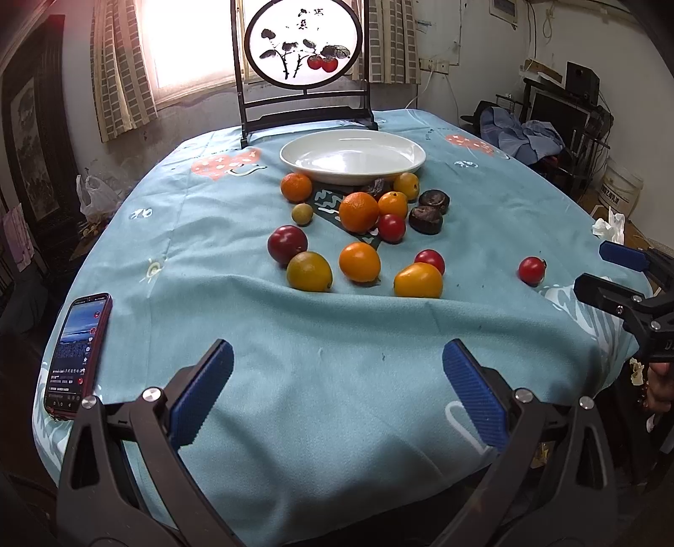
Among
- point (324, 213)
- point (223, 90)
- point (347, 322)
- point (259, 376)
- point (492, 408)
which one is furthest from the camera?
point (223, 90)

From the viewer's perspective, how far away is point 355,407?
14.3 centimetres

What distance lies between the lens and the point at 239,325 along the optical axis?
0.207 m

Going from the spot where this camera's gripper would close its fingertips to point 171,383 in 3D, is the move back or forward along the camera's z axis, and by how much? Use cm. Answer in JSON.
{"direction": "back", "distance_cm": 6.0}

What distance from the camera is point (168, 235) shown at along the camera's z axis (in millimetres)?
305

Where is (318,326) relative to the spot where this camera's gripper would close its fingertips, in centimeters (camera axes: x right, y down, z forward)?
(-1.5, 1.3, 7.2)

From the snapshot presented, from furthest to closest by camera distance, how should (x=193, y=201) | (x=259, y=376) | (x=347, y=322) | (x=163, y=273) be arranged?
1. (x=193, y=201)
2. (x=163, y=273)
3. (x=347, y=322)
4. (x=259, y=376)

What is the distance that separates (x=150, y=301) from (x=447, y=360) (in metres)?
0.273

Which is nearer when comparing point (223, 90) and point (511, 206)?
point (511, 206)

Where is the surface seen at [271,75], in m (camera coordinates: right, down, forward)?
(-0.174, -0.504, 0.528)

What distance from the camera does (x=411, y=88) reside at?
3.635 ft

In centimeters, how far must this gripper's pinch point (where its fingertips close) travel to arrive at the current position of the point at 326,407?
5.6

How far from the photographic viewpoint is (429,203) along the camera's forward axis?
0.317m

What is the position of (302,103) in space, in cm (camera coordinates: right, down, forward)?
(-17.1, -80.6, 109.3)

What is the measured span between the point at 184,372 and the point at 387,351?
14.2cm

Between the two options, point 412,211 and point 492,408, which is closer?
point 492,408

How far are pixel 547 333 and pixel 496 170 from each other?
39.8 cm

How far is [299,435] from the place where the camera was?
5.04 inches

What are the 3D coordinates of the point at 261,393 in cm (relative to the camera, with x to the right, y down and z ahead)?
(-5.0, 8.4, 15.2)

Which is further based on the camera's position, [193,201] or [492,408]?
[193,201]

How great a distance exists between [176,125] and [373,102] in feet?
3.364

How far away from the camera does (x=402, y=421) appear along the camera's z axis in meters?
0.131

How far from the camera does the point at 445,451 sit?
0.115 m

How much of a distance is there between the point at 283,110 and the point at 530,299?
1285 mm

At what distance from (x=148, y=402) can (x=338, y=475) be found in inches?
4.21

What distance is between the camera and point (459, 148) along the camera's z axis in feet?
1.645

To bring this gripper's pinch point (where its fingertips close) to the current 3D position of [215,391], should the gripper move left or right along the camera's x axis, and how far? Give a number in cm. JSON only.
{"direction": "left", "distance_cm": 4.9}
